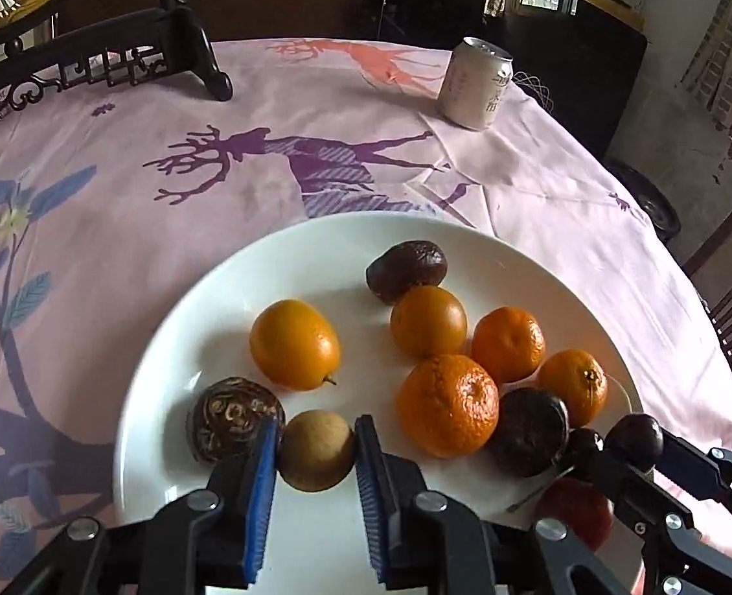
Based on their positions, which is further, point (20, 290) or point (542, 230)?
point (542, 230)

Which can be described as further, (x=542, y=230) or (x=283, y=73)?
(x=283, y=73)

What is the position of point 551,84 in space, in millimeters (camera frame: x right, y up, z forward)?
(614, 683, 1050)

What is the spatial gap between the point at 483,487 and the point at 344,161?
23.9 centimetres

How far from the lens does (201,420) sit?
136 millimetres

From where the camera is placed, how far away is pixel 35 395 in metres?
0.14

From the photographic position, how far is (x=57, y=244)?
19.6cm

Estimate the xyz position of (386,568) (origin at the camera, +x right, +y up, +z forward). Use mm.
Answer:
(6, -52, 64)

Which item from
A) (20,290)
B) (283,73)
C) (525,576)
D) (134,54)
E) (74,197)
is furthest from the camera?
(283,73)

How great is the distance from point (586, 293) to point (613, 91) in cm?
130.6

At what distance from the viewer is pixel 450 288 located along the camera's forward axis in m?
0.22

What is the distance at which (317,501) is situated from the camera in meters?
0.15

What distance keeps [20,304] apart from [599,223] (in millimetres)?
454

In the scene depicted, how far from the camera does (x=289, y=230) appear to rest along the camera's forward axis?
0.19 meters

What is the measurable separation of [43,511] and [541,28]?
4.541 feet

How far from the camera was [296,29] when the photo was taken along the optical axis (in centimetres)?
84.7

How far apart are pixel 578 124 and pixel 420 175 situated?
1.23m

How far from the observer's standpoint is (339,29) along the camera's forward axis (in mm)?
873

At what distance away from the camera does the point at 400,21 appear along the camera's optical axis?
0.86m

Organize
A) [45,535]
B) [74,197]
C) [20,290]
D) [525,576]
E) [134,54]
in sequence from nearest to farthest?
[525,576] < [45,535] < [20,290] < [74,197] < [134,54]

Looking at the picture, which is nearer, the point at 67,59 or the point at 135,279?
the point at 135,279

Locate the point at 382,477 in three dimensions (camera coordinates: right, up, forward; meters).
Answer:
(0.005, -0.042, 0.088)

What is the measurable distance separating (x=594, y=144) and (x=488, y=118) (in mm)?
1189
